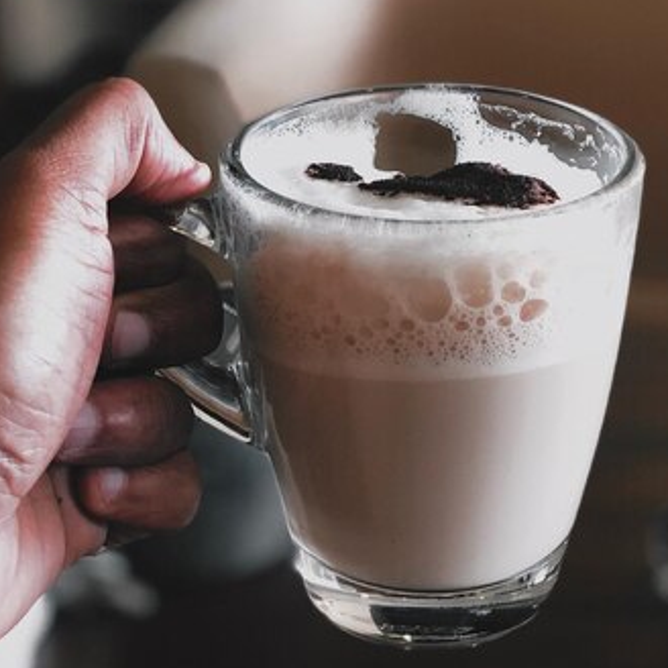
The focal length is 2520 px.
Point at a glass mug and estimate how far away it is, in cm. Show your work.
Position in the image: (422, 347)
Endpoints: (422, 86), (422, 644)
Size in pixels = 644 − 86 = 558 px
Real size ≈ 10.9 cm
Depth = focal length × real size / size in pixels = 2520 × 10.9 / 558 = 49.2 cm
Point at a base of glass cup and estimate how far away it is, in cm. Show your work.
Position in the image: (428, 605)
Endpoints: (314, 605), (542, 601)
Size in pixels = √((542 − 314)² + (605 − 601)²) = 228 px
Real size ≈ 4.6 cm
Depth = focal length × real size / size in pixels = 2520 × 4.6 / 228 = 50.8 cm
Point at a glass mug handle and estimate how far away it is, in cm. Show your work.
Position in the image: (208, 373)
Endpoints: (192, 200), (225, 432)
Size in pixels = √((225 − 192)² + (432 − 200)²) = 234 px
Real size ≈ 4.9 cm
Depth = focal length × real size / size in pixels = 2520 × 4.9 / 234 = 52.8 cm
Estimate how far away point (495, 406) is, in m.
0.484
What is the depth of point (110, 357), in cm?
53.7
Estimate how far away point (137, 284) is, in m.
0.536
